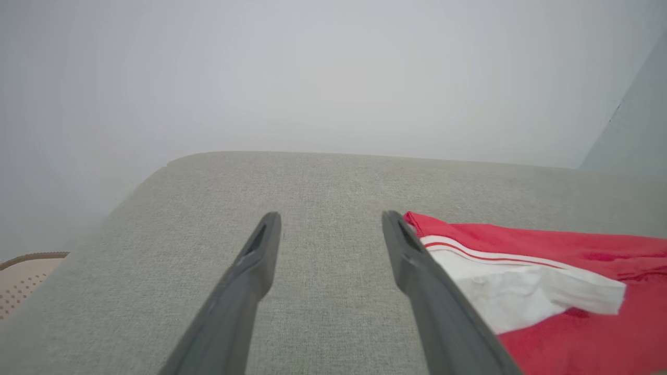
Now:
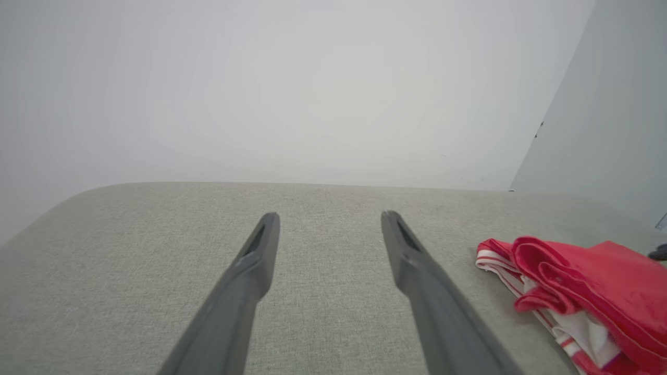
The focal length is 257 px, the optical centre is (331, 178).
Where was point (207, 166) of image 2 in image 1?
[277, 138]
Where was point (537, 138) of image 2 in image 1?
[616, 115]
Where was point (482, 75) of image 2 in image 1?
[561, 44]
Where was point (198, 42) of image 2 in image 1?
[277, 18]
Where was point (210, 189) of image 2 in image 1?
[290, 157]
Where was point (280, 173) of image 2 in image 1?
[343, 146]
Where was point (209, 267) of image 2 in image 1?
[308, 220]
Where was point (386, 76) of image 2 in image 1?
[457, 47]
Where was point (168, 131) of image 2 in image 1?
[244, 105]
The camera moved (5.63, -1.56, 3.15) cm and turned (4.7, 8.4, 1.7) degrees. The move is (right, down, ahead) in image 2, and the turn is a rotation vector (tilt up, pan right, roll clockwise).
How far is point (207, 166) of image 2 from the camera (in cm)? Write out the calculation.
Same point in image 1: (277, 138)
Lens distortion: small
Without the rotation = (277, 138) rotated by (-4.7, -8.4, -1.7) degrees = (236, 160)
Disparity in x = 236 - 207 = 29 px
Pixels from centre = 236 - 331 = -95 px
Depth = (focal length × move right - pixels from centre × move ahead) / disparity = (257 × 5.63 - (-95) × 3.15) / 29 = (1446.91 - (-299.25)) / 29 = 1746.16 / 29 = 60.2 cm
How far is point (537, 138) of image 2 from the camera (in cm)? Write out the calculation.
Same point in image 1: (616, 115)
Lens distortion: too large to triangulate
Depth ≈ 74.9 cm
